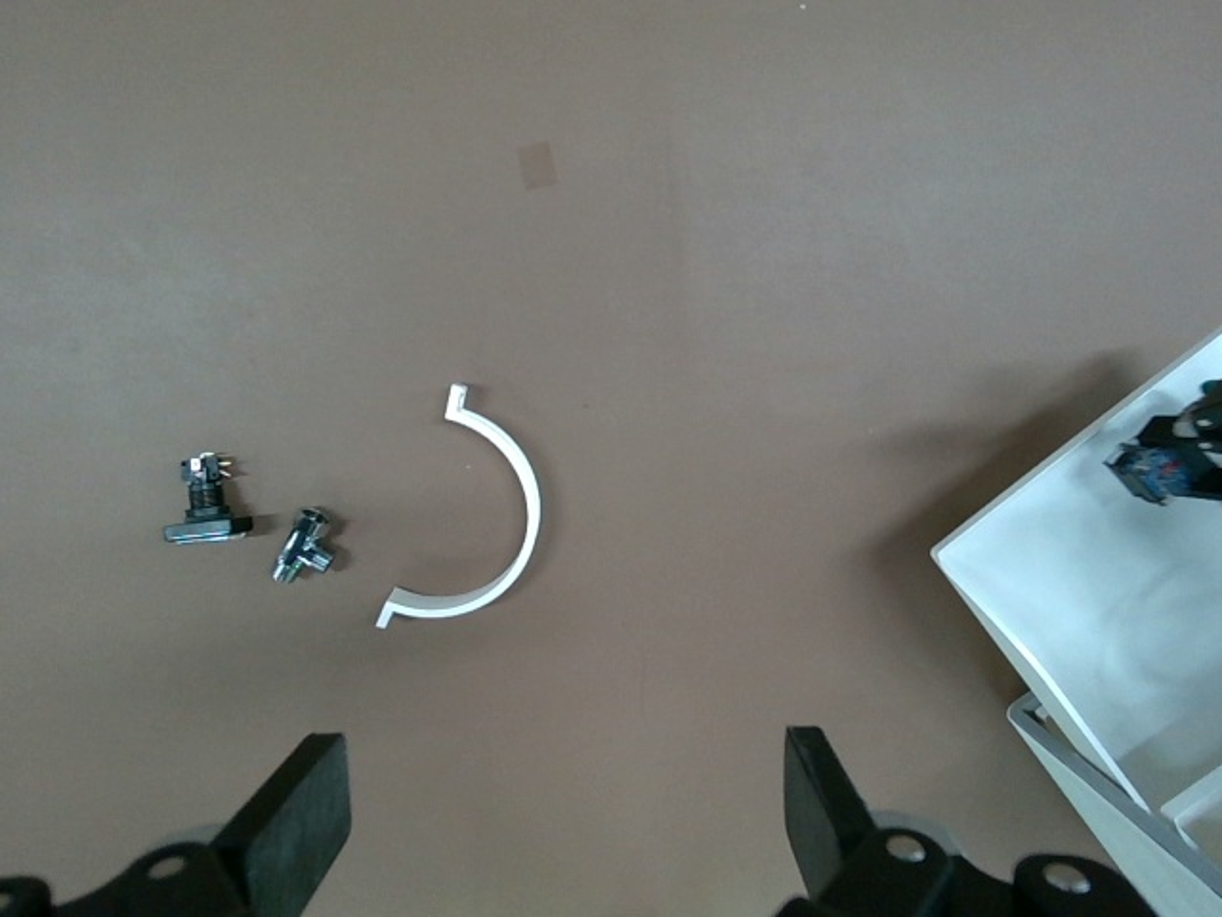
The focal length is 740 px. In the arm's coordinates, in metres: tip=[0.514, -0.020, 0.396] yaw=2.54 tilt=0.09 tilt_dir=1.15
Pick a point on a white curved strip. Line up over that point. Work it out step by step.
White curved strip: pixel (409, 602)
Going straight down, the gripper lands at: (594, 456)
Error right in the picture ≈ -0.143 m
Error up in the picture ≈ -0.108 m
Picture right, in the arm's axes = (cos(yaw), sin(yaw)) = (cos(2.54), sin(2.54)) = (-0.824, 0.566)
Picture up, in the arm's axes = (-sin(yaw), cos(yaw)) = (-0.566, -0.824)
Move = error right * picture right + error up * picture up = -0.143 * (-0.824, 0.566) + (-0.108) * (-0.566, -0.824) = (0.179, 0.008) m
Target = tip + move = (0.514, -0.020) + (0.179, 0.008) = (0.693, -0.012) m
Length of the move = sqrt(0.179^2 + 0.008^2) = 0.179 m
Lined up before the move (within 0.02 m)? 0.179 >= 0.02, so no
